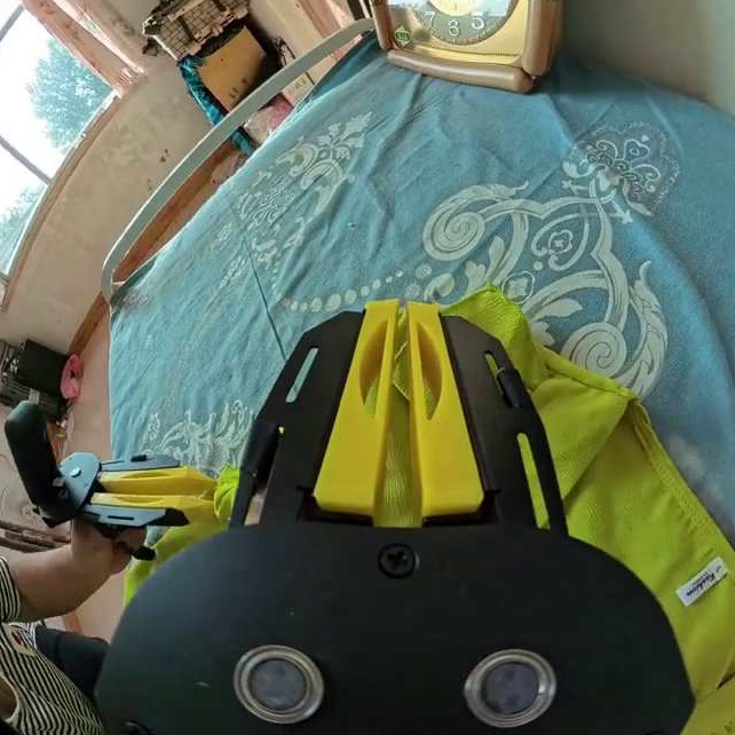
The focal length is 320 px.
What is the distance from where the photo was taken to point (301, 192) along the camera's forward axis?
0.361m

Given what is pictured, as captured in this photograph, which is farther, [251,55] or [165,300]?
[251,55]

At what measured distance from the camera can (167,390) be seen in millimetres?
378

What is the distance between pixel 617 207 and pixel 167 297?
1.913ft

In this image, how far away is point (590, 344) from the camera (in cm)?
16.3

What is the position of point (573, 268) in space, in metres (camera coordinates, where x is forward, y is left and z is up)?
(0.178, -0.136, 0.062)

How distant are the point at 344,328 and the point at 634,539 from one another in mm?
184

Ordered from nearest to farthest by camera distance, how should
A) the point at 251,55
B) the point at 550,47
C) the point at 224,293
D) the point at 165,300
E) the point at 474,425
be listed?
the point at 474,425 < the point at 550,47 < the point at 224,293 < the point at 165,300 < the point at 251,55

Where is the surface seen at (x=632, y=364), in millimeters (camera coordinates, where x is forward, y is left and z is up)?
(147, -152, -4)

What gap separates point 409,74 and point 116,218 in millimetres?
2634

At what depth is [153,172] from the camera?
1.770m

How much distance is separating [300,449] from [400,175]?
298 mm

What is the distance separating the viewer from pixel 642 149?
155mm

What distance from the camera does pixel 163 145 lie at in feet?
5.417

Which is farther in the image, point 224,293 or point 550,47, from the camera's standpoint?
point 224,293

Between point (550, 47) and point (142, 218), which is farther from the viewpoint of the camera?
point (142, 218)

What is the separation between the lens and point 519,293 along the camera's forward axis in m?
0.195

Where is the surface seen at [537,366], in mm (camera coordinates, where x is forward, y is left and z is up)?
(166, -95, -2)

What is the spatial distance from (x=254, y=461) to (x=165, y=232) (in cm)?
283.7

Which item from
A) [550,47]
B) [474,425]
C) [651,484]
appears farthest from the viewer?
[550,47]

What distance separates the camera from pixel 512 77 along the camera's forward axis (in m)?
0.216

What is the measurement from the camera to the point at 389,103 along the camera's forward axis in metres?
0.332
